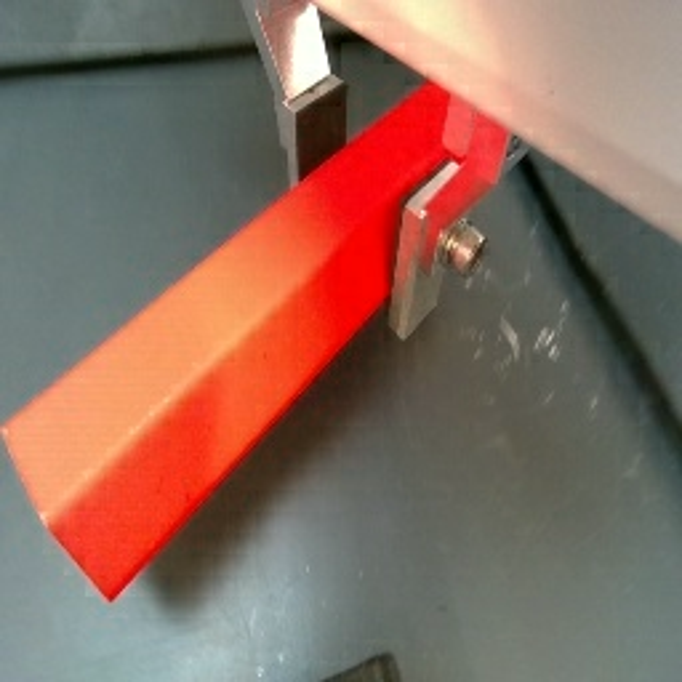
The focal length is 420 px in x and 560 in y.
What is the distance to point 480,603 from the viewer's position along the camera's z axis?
124mm

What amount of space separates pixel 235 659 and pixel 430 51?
121 millimetres

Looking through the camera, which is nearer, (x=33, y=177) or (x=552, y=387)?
(x=552, y=387)

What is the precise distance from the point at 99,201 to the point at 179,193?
37mm

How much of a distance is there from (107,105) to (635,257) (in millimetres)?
260

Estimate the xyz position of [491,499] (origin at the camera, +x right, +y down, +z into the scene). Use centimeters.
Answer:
(5.3, 3.9, 13.8)

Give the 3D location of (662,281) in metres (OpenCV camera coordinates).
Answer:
(0.123, -0.018, 0.155)

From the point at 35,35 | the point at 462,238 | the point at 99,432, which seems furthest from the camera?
the point at 35,35

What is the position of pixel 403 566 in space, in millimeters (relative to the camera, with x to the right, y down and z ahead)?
(22, 51, 128)

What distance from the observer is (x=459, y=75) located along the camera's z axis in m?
0.068

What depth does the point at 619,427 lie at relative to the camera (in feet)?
0.496

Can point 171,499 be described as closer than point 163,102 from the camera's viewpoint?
Yes

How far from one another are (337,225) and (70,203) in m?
0.146

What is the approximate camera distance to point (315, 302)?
11.2 cm

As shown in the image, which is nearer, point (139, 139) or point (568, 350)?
point (568, 350)

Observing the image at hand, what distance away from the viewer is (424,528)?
13.3cm

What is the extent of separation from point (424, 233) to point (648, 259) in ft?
0.360

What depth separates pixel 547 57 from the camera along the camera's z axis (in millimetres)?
57

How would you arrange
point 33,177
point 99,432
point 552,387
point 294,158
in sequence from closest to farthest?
point 99,432
point 294,158
point 552,387
point 33,177

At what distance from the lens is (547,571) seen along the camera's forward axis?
0.128 metres

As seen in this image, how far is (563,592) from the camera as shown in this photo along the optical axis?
0.413ft

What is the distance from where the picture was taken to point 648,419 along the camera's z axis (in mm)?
153

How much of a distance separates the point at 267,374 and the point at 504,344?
10.4 centimetres
